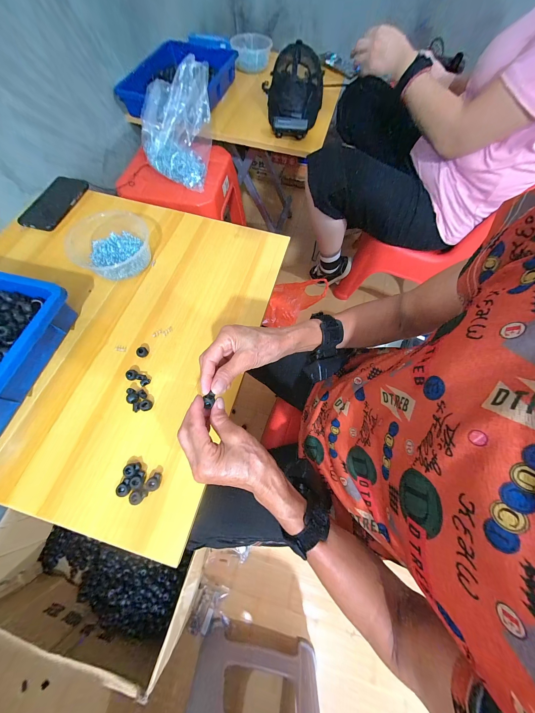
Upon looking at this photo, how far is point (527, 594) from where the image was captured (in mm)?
105

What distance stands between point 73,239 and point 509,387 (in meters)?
0.647

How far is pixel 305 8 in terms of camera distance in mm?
677

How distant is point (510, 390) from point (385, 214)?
69.8 cm

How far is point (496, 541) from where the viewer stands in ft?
0.390

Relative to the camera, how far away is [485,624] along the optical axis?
121mm

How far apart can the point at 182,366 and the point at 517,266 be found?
394 millimetres

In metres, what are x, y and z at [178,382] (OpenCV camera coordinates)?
(-0.144, 0.041, 0.366)

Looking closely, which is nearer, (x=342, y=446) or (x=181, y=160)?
(x=342, y=446)

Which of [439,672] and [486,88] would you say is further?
[486,88]

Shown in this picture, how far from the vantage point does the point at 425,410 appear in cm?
18.0

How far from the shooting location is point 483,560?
0.404 ft

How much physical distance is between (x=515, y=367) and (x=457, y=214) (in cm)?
69.1

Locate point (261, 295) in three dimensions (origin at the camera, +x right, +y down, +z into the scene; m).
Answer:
(-0.011, -0.117, 0.434)

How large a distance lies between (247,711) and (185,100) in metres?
1.330

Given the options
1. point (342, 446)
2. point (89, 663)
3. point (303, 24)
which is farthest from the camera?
point (303, 24)

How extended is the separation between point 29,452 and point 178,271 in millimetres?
359

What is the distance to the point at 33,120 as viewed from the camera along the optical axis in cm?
42.9

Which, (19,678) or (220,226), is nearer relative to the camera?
(220,226)

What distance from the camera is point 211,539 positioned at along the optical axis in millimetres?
380

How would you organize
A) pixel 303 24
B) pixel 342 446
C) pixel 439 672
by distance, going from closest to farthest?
pixel 439 672
pixel 342 446
pixel 303 24

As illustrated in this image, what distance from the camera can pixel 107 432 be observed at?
333 mm

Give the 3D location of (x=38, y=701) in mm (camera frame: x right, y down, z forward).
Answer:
(-552, 832, 547)
